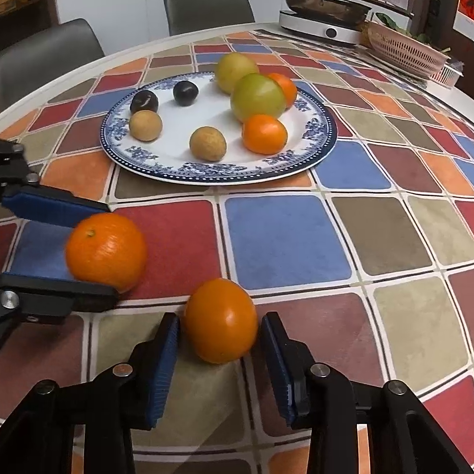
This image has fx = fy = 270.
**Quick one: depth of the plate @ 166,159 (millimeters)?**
Approx. 185 mm.

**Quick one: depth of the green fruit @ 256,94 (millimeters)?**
Approx. 189 mm.

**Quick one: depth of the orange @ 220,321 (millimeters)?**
Approx. 102 mm.

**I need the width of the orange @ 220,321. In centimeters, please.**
Approx. 3.1 cm.

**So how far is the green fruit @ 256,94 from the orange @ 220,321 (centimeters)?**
Approx. 17.8 cm.

